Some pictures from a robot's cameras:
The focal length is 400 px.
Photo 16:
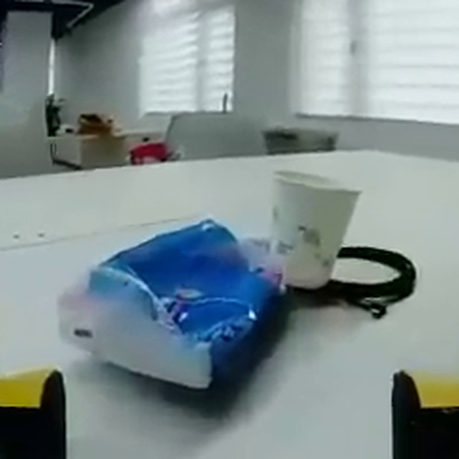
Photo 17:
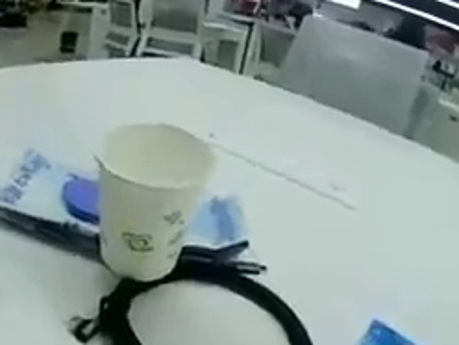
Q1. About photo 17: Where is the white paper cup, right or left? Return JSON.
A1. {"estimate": "left"}

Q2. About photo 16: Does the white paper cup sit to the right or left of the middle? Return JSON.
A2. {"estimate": "right"}

